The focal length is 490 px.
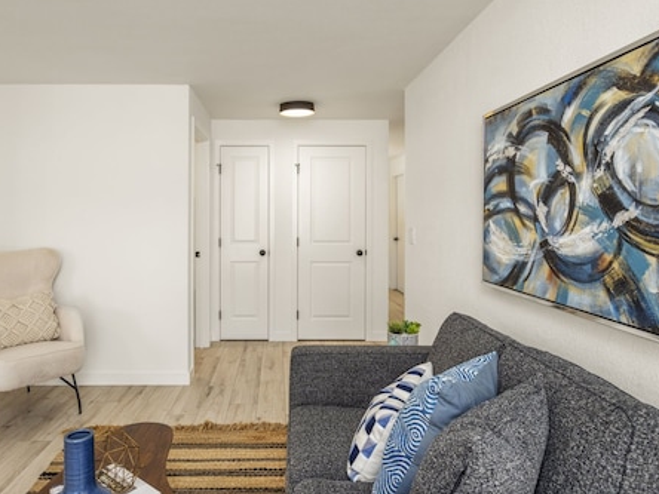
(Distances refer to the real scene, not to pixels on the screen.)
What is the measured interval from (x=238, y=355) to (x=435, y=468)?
3.74 metres

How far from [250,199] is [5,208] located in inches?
87.7

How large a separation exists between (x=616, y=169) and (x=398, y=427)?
931 mm

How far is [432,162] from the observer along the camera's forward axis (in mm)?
3145

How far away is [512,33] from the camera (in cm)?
214

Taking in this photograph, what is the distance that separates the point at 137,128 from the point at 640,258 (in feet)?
10.8

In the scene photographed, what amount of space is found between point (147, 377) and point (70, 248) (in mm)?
1152

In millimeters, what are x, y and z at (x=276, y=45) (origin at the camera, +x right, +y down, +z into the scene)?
(-313, -1172, 2816)

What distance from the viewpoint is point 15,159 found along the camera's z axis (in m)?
3.49

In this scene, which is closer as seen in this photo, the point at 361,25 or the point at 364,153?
the point at 361,25

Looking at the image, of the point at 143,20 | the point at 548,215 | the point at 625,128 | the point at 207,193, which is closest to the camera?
the point at 625,128

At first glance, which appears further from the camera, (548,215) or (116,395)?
(116,395)

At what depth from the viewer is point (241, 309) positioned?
505cm

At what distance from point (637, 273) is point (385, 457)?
32.0 inches

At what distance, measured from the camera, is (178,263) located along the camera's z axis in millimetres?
3667

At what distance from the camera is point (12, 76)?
3.26 meters

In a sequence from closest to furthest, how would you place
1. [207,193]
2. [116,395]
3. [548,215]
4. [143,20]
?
1. [548,215]
2. [143,20]
3. [116,395]
4. [207,193]

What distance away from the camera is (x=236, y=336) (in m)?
5.06

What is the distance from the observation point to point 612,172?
1.47 m

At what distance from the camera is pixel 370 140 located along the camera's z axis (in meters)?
5.04

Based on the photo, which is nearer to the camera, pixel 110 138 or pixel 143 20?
pixel 143 20

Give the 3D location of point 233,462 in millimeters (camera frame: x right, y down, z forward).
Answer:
(-492, 1090, 2463)

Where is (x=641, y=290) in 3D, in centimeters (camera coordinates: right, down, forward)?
(80, 11, 136)
